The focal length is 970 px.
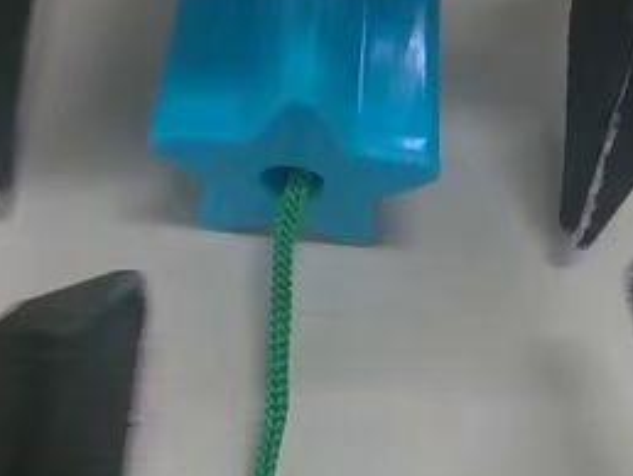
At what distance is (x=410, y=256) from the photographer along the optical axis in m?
0.132

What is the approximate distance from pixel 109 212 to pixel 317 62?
41 millimetres

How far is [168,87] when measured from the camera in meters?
0.120

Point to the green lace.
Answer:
[273,457]

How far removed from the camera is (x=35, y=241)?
0.434 feet

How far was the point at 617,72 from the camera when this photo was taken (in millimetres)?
110

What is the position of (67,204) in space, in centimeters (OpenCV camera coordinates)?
(-3.5, -0.5, 13.5)

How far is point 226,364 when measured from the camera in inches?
4.87

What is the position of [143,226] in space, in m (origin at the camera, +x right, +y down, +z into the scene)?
(-0.024, -0.002, 0.133)

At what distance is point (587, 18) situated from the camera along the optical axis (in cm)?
11.5

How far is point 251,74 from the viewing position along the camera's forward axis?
117 mm

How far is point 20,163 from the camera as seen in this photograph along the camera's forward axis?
13.8cm
